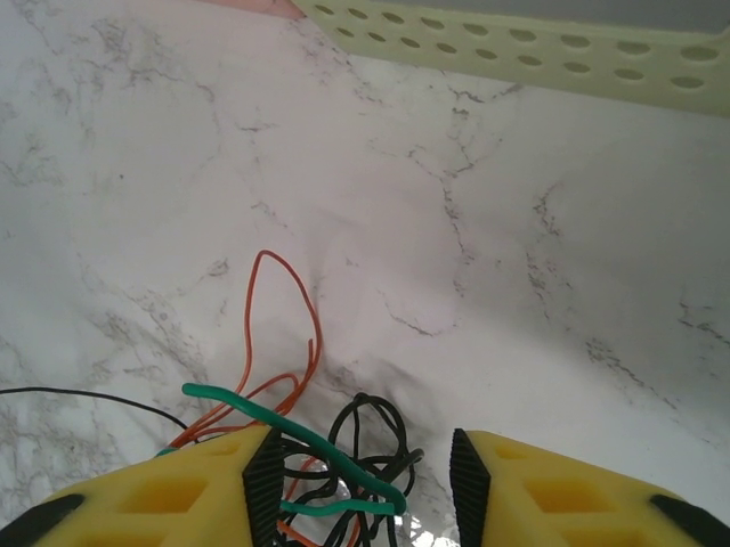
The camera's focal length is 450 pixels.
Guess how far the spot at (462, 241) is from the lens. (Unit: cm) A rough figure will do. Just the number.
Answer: 17
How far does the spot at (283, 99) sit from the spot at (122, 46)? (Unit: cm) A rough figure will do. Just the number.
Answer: 14
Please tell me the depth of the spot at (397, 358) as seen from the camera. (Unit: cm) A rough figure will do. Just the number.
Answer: 18
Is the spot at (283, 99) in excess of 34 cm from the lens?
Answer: No.
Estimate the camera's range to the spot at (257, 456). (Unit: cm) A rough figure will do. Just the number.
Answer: 8
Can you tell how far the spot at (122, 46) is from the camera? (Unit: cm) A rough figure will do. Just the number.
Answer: 27
